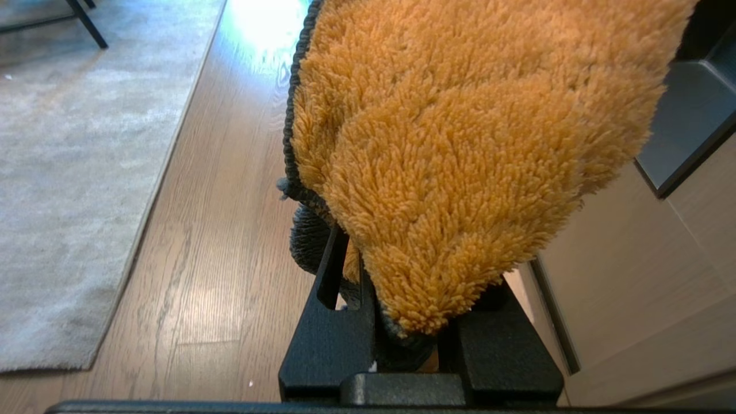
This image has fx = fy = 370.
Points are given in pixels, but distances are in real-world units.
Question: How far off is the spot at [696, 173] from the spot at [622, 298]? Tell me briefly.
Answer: Best guess: 0.212 m.

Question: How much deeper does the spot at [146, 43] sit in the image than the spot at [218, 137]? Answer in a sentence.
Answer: The spot at [146, 43] is 0.302 m farther back.

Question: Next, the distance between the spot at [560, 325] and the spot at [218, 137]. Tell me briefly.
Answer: Straight line: 1.015 m.

